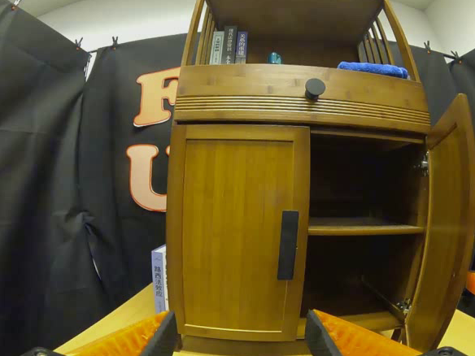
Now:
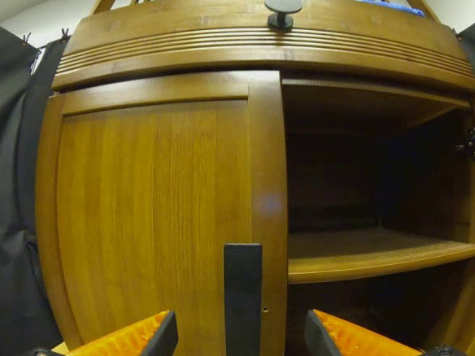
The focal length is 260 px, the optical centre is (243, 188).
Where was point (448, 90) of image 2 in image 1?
[407, 134]
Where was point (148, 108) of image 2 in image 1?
[241, 142]
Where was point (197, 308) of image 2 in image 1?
[261, 245]
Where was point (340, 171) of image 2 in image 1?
[343, 175]
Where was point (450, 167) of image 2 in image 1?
[409, 178]
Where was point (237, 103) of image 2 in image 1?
[287, 144]
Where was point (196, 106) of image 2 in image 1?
[267, 144]
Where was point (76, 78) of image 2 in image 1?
[193, 117]
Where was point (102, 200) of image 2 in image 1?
[215, 189]
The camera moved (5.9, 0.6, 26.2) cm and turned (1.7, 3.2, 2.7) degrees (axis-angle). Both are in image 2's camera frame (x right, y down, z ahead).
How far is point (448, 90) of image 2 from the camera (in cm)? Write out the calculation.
Match in image 1: (407, 134)
Lens distortion: too large to triangulate
Depth by eye ~ 23.4 cm
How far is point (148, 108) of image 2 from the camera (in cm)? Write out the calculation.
Match in image 1: (241, 142)
Lens distortion: too large to triangulate
Depth by eye ~ 23.7 cm
